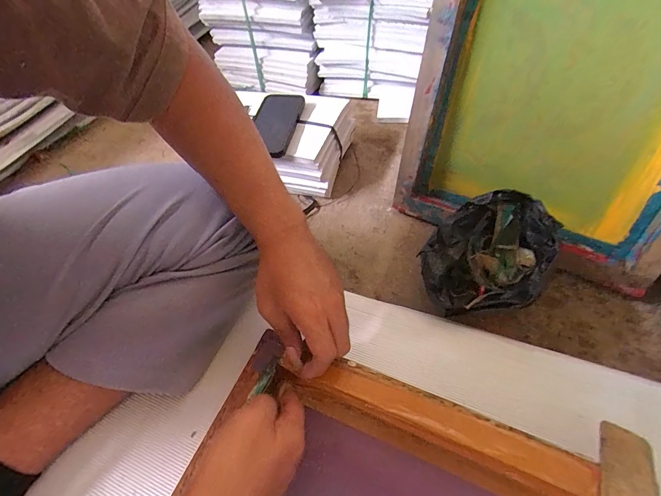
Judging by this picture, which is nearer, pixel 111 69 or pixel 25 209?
pixel 111 69

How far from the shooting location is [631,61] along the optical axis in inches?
14.04

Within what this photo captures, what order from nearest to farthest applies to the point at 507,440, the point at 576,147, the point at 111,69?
1. the point at 111,69
2. the point at 507,440
3. the point at 576,147

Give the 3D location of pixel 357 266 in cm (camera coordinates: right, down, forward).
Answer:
(4.3, 2.8, 53.3)

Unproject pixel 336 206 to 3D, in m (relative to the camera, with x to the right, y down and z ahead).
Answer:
(0.011, -0.076, 0.621)

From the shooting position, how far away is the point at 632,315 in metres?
0.435

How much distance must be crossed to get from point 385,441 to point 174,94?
39.0 centimetres

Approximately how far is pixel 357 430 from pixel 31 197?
416mm

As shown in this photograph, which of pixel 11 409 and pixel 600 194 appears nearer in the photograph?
pixel 11 409

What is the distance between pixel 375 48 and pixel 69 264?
2.319 ft

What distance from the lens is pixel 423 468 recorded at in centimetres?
32.4

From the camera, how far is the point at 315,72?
0.822 meters

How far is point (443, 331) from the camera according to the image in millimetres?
423

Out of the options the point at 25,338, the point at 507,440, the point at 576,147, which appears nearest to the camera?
the point at 507,440

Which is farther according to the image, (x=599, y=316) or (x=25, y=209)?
(x=599, y=316)

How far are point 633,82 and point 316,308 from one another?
0.414 m

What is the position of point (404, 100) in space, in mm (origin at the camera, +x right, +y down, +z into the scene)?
(174, -347, 801)

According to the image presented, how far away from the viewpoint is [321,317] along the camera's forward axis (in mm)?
318

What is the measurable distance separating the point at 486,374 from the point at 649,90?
0.351 m

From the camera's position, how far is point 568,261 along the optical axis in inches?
18.65

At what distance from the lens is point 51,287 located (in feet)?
1.114

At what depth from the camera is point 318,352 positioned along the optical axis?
321mm

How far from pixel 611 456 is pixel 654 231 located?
0.273m
